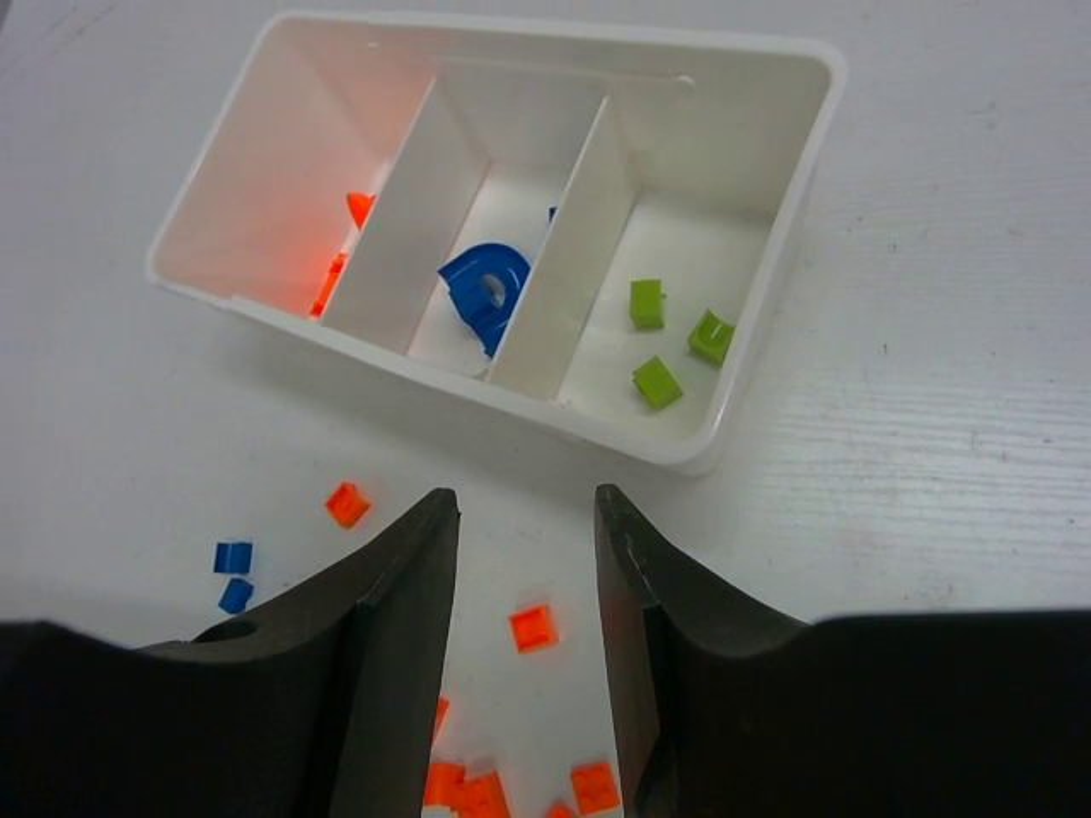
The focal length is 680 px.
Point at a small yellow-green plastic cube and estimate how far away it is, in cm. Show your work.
Position in the image: (653, 379)
Endpoints: (642, 364), (670, 403)
Span in pixels = sqrt((670 - 642)^2 + (403 - 364)^2) = 48 px
True span: about 2.0 cm
Distance from the camera = focal length * true span / span in pixels = 680 * 2.0 / 48 = 28.3 cm
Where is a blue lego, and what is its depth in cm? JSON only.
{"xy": [486, 276], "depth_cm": 32.0}
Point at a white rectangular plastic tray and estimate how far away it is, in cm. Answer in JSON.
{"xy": [669, 144], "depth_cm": 27.3}
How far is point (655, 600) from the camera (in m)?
0.08
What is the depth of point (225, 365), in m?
0.39
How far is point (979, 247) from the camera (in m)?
0.26
